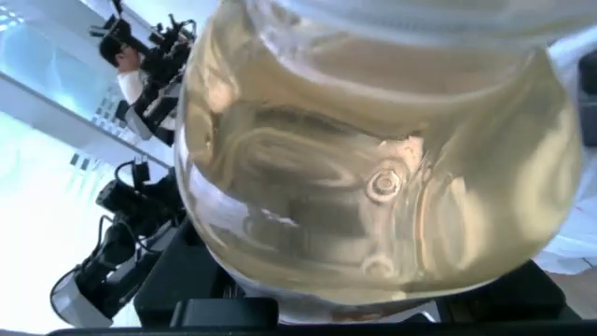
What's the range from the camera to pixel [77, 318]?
About 58.4 cm
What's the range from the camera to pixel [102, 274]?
About 59.9 cm
